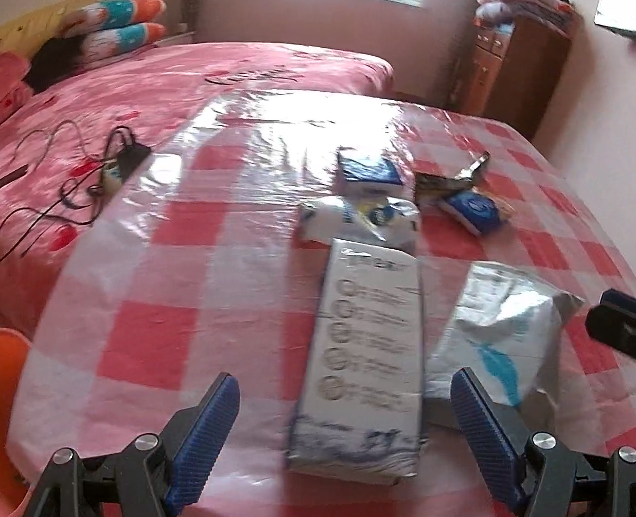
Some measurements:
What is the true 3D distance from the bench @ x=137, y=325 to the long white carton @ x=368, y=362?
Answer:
5.6 inches
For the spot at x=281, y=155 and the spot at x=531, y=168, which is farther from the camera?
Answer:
The spot at x=531, y=168
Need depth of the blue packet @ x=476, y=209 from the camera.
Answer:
10.9 inches
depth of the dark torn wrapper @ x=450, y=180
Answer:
11.6 inches
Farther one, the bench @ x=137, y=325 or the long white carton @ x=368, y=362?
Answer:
The bench
